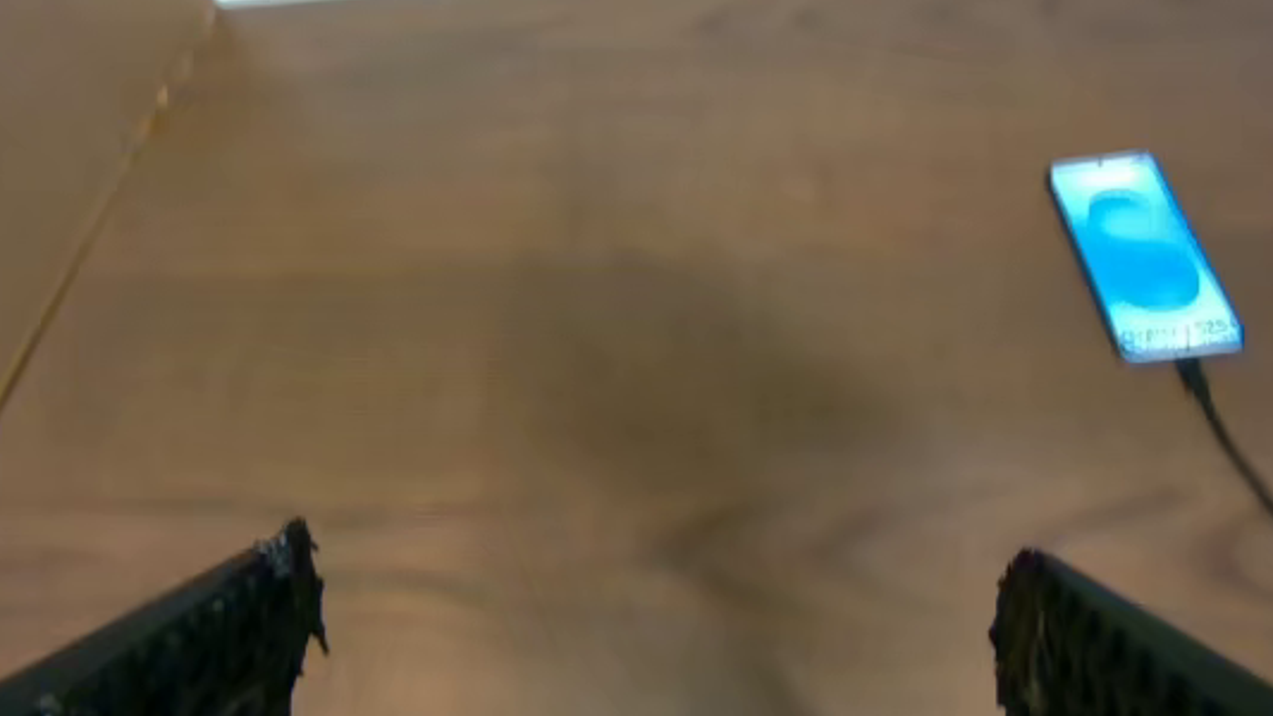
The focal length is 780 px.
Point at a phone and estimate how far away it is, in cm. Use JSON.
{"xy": [1159, 292], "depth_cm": 49.8}
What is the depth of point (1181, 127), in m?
0.571
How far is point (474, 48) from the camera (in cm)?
71.7
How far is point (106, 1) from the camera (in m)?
0.660
